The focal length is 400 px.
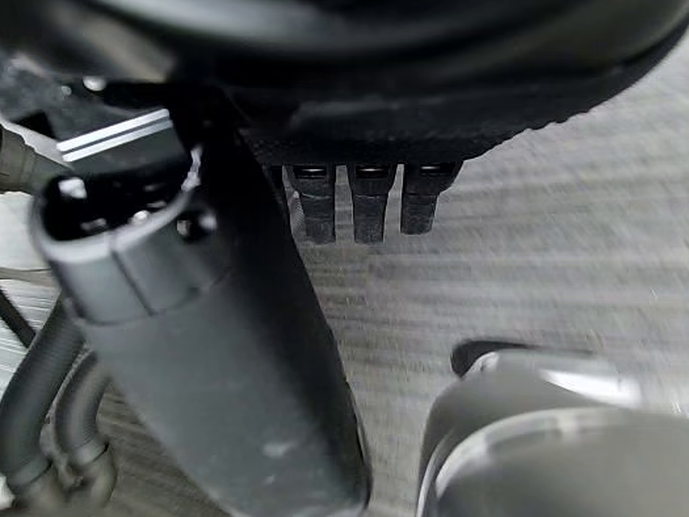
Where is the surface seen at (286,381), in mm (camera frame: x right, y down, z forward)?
(-9, 19, 62)

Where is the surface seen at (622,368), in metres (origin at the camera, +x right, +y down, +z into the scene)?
(0.356, 0.141, 0.510)

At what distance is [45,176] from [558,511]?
0.513 m

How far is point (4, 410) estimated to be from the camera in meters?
0.408

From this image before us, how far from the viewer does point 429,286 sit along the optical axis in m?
0.636

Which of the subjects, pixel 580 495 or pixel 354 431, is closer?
pixel 354 431

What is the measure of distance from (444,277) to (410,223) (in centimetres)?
48.7

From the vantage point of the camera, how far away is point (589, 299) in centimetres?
53.6

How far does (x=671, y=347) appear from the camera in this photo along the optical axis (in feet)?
1.616

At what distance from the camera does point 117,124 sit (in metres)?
0.049

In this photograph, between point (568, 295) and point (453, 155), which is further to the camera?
point (568, 295)

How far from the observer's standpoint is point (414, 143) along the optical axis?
0.254 ft

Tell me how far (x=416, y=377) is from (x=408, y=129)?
0.610m

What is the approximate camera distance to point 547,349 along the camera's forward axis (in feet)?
1.803

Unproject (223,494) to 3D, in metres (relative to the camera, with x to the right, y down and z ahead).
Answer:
(-0.023, 0.044, 0.074)

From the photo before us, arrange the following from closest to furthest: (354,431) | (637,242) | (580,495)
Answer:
(354,431), (580,495), (637,242)

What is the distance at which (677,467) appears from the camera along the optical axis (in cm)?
15.9

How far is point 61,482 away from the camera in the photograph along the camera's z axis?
44.4 centimetres

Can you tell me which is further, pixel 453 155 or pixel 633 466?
pixel 633 466

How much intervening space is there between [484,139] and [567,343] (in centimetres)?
55.5

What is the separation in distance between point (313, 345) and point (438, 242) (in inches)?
23.45

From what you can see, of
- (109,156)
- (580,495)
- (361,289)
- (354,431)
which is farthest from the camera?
(361,289)

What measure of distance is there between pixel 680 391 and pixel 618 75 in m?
0.597
